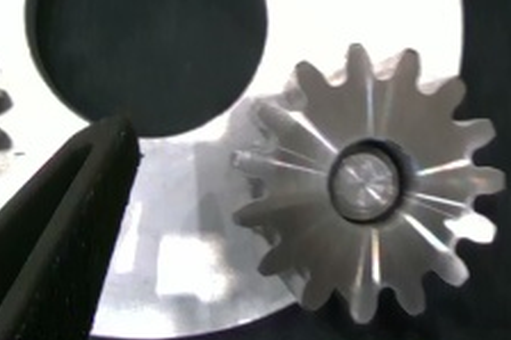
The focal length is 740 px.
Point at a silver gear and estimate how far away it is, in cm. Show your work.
Pixel: (368, 179)
Edges: (369, 62), (369, 318)
Apparent span = 318 − 62 = 256 px
Actual span ≈ 4.5 cm
Distance from the camera = focal length × actual span / apparent span = 740 × 4.5 / 256 = 13.0 cm
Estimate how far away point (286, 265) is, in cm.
13.3
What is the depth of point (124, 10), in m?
0.165
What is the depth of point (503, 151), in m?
0.183
